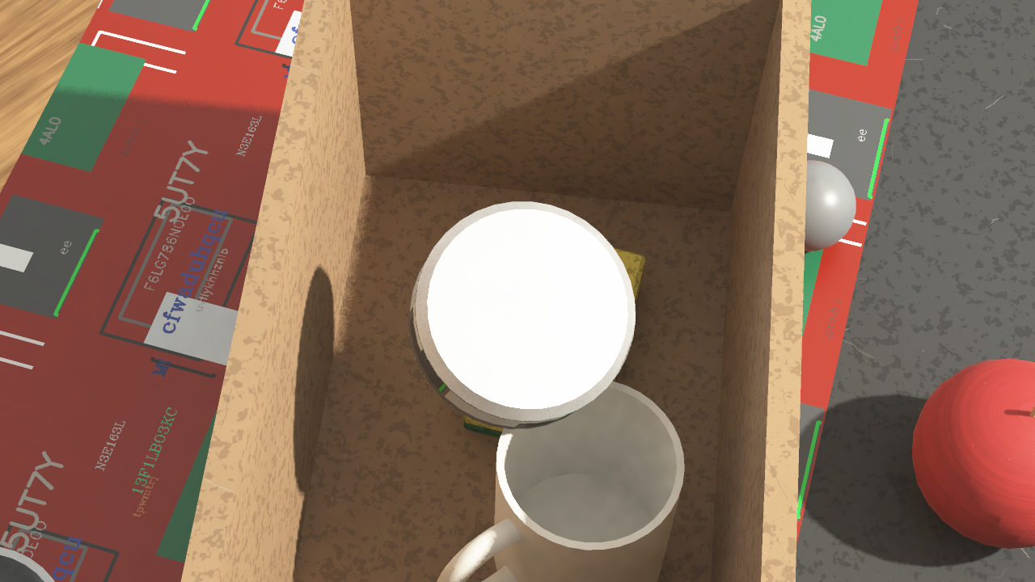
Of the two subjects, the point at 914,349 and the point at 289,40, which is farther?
the point at 289,40

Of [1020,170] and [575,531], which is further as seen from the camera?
[1020,170]

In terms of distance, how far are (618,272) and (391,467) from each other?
6.47 inches

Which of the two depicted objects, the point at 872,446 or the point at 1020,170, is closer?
the point at 872,446

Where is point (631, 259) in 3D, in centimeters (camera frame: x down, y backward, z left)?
(-1.5, -80.4, -5.2)

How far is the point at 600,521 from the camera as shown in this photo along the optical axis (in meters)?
0.77

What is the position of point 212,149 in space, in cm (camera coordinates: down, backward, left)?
(-6.9, -86.8, 15.0)

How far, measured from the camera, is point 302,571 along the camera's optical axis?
75.6cm

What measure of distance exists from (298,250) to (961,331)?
1.081ft

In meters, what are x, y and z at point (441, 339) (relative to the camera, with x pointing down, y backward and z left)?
(0.018, -0.661, 0.028)

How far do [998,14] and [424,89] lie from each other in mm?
324

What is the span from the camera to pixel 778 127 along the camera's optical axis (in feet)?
2.21

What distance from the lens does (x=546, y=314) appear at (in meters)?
0.67

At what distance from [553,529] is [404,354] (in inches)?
4.32

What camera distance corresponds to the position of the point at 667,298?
828mm

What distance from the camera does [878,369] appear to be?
32.13 inches

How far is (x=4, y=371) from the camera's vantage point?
804 mm

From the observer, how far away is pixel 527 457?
0.74 m

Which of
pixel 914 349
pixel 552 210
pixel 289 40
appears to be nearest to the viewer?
pixel 552 210

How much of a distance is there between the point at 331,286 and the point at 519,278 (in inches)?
5.35

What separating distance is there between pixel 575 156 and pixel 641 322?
83 millimetres

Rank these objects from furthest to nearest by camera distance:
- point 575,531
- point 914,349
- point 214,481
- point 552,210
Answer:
point 914,349
point 575,531
point 552,210
point 214,481

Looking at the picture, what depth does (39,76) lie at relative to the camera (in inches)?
78.85
